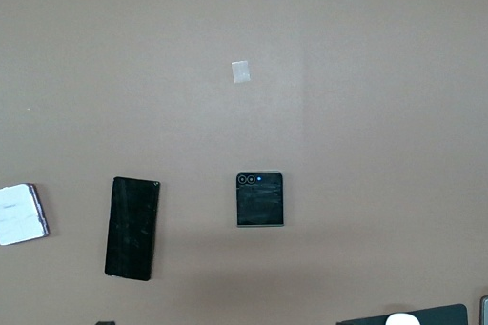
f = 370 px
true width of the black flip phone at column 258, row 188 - 7cm
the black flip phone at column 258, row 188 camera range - 57cm
